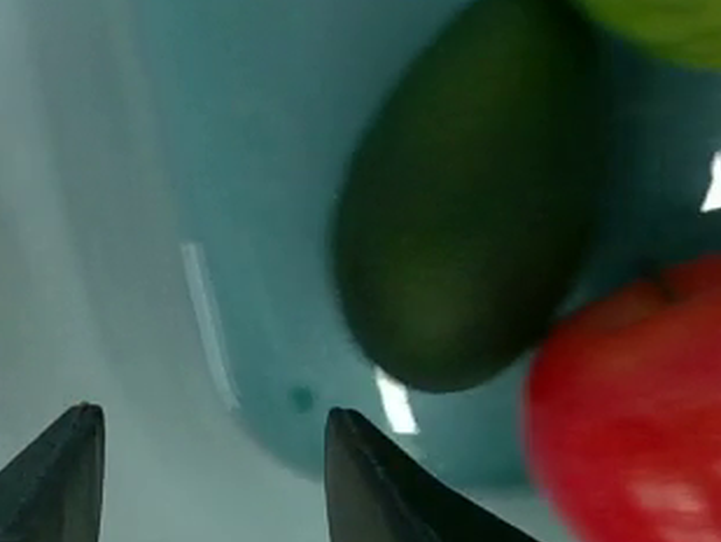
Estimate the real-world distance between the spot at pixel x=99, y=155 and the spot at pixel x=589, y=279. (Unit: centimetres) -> I'd say 15.4 centimetres.
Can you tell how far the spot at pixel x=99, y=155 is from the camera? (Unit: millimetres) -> The depth is 290 millimetres.
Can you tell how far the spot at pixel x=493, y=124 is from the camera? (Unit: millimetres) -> It's about 203 millimetres away.
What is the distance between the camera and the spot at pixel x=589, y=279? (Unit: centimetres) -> Somewhere near 25.3 centimetres.
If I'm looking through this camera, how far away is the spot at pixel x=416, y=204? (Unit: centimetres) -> I'd say 20.5 centimetres.
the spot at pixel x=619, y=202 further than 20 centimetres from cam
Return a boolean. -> true
